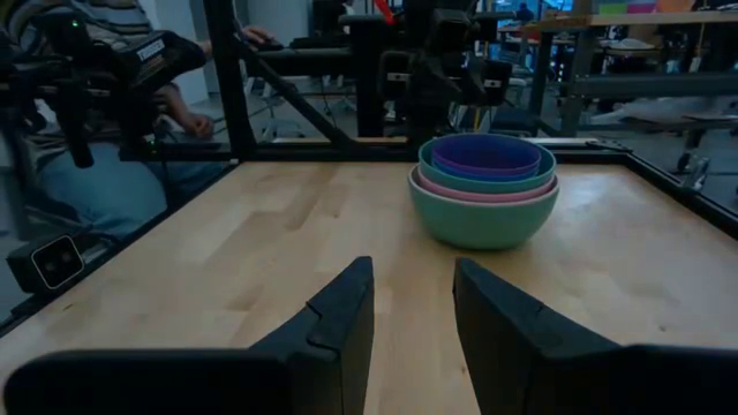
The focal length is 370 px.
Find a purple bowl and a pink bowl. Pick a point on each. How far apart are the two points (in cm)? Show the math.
Purple bowl: pixel (482, 155), depth ≈ 46.4 cm
Pink bowl: pixel (482, 197), depth ≈ 37.0 cm
Difference in the image plane ≈ 6.3 cm
Depth difference = 46.4 − 37.0 = 9.4 cm
Straight-line distance = √(difference in the image plane² + depth difference²) = √(6.3² + 9.4²) = 11.3 cm
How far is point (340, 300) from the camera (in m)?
0.076
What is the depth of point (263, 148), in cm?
77.0
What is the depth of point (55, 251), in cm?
38.4
